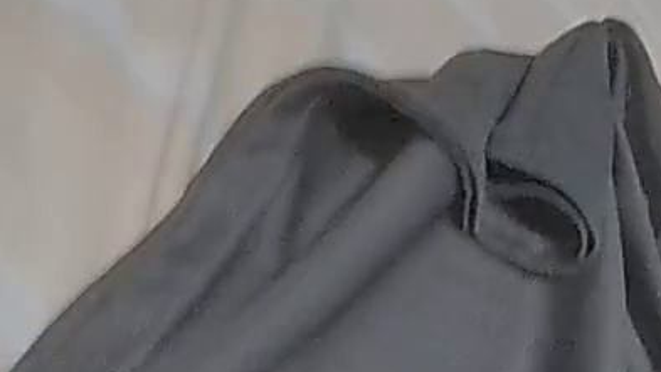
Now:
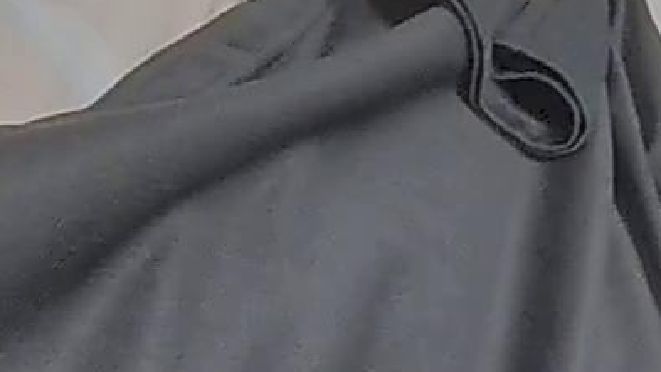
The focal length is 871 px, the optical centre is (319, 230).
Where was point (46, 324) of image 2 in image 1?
out of view
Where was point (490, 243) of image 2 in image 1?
out of view
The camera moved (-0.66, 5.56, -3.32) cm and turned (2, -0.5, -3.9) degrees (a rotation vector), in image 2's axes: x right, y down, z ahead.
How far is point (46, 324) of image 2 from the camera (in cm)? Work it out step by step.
In image 1: out of view, so can't triangulate
Estimated depth ≈ 15.7 cm
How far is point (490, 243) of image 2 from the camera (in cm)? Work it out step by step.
In image 1: out of view, so can't triangulate
Estimated depth ≈ 26.7 cm
